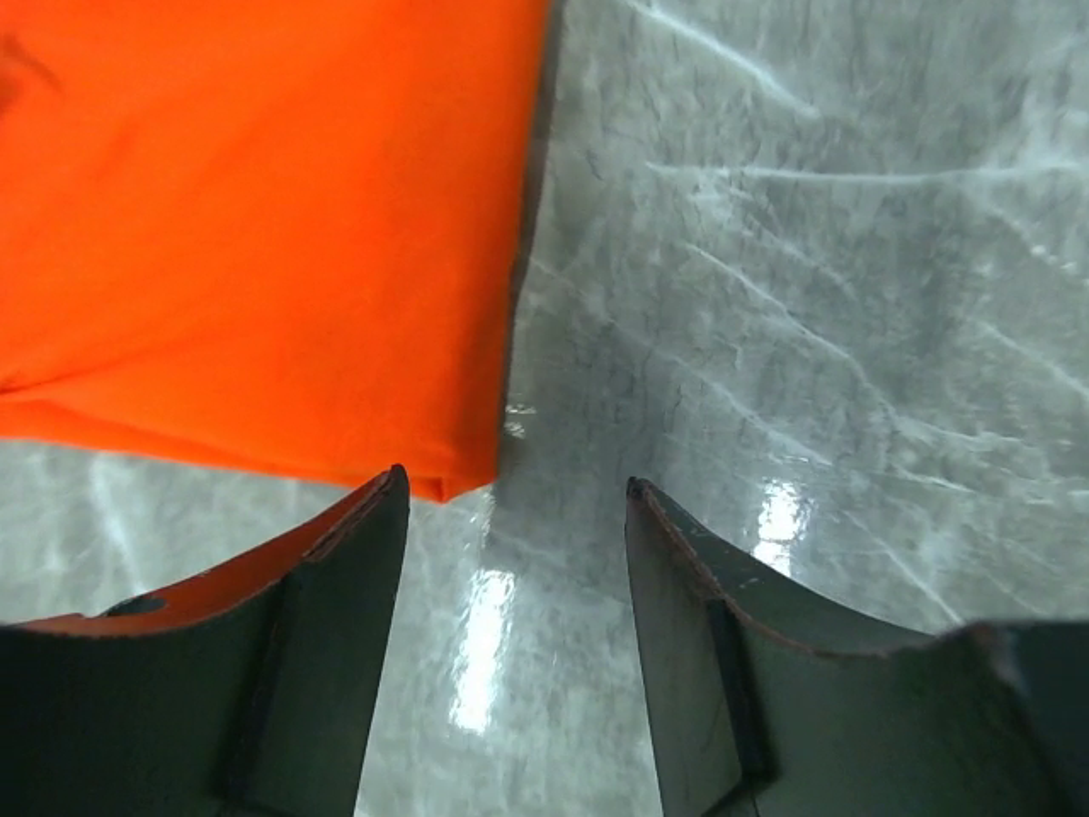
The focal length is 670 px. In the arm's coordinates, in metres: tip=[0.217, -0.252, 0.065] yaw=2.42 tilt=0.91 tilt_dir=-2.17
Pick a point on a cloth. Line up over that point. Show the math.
Cloth: pixel (262, 194)
Where the gripper would land: (551, 475)
Gap right in the picture ≈ -0.083 m
Gap up in the picture ≈ 0.082 m
Picture right, in the arm's axes = (cos(yaw), sin(yaw)) = (cos(2.42), sin(2.42)) = (-0.751, 0.661)
Picture up, in the arm's axes = (-sin(yaw), cos(yaw)) = (-0.661, -0.751)
Move = gap right × picture right + gap up × picture up = -0.083 × (-0.751, 0.661) + 0.082 × (-0.661, -0.751) = (0.008, -0.116) m
Target = tip + move = (0.217, -0.252) + (0.008, -0.116) = (0.225, -0.368) m
Length of the move = √(0.008² + (-0.116)²) = 0.116 m
Lined up to begin with (within 0.02 m)? 0.116 ≥ 0.02, so no
